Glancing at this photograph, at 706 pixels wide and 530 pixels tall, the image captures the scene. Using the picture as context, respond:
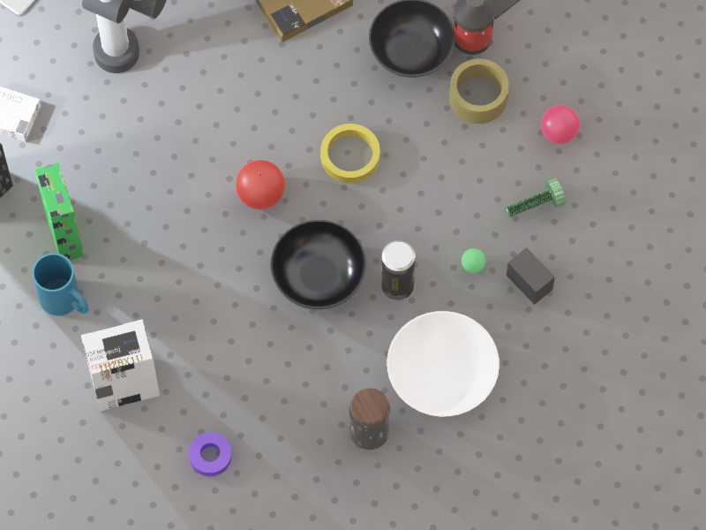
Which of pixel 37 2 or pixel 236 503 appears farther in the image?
pixel 37 2

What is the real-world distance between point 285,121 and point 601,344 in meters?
0.653

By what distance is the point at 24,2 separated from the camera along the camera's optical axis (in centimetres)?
510.2

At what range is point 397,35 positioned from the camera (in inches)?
200.15

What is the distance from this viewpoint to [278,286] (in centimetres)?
486.2

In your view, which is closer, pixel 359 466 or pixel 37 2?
pixel 359 466

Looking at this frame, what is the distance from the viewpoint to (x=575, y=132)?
497.4 cm

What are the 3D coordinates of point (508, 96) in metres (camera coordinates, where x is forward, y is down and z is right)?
(5.045, -0.282, 0.262)

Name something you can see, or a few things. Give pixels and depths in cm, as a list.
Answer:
- can [398, 269]: 478.4 cm

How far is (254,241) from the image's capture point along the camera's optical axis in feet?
16.228

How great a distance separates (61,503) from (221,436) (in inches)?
10.86

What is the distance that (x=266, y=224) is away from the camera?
495.8cm

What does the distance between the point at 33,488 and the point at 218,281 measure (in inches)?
18.03

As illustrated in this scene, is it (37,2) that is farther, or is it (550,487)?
(37,2)

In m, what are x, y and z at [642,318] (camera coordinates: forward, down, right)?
(4.893, 0.087, 0.471)

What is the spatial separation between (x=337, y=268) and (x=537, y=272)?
33.0 cm

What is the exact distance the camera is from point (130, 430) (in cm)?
482.2

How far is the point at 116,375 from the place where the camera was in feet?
15.453
